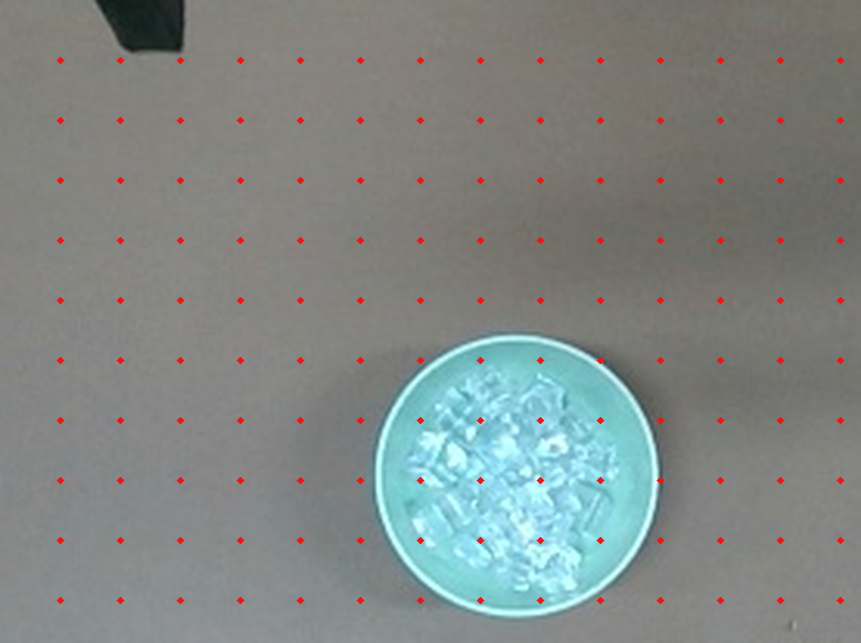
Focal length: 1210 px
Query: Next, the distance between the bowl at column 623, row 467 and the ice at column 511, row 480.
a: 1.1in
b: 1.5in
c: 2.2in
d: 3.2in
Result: c
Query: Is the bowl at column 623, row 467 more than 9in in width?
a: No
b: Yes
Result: a
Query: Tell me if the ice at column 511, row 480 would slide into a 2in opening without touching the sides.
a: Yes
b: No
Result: b
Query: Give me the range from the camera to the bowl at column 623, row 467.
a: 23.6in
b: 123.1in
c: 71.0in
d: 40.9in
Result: a
